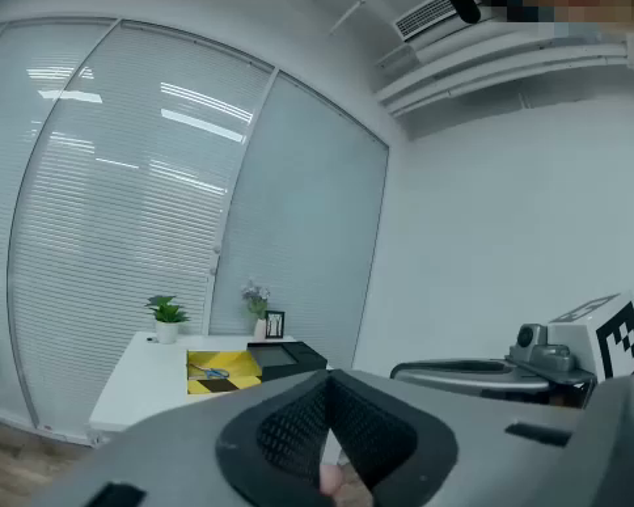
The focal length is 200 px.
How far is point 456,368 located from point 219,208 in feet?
3.516

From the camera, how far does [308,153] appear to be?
1219 millimetres

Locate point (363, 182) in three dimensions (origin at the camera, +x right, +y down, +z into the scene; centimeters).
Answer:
(35.3, -55.1, 147.7)

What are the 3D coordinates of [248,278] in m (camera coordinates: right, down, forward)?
(-0.369, 0.129, 1.024)

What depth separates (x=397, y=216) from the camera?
159.1cm

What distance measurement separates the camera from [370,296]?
1.467 meters

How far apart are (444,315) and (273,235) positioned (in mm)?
1175

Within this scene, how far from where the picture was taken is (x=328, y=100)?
4.195 ft

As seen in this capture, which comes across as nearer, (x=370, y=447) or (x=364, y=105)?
(x=370, y=447)

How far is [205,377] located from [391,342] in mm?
1212

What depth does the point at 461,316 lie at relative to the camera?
101.0 centimetres

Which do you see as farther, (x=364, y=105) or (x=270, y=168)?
(x=364, y=105)

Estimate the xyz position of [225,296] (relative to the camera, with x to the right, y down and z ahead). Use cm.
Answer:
(-47.1, 21.6, 95.6)

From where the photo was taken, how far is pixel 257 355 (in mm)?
661

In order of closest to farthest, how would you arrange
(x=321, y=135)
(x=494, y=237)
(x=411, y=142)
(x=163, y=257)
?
(x=163, y=257)
(x=494, y=237)
(x=321, y=135)
(x=411, y=142)

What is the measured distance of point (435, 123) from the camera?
5.077 feet

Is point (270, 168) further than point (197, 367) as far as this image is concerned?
Yes

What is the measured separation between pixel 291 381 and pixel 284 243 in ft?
3.522

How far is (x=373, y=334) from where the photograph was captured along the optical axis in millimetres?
1399

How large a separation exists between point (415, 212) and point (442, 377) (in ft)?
5.228

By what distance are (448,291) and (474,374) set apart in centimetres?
128.8

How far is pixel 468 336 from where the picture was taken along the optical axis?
0.943 meters

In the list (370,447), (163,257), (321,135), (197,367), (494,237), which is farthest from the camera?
(321,135)
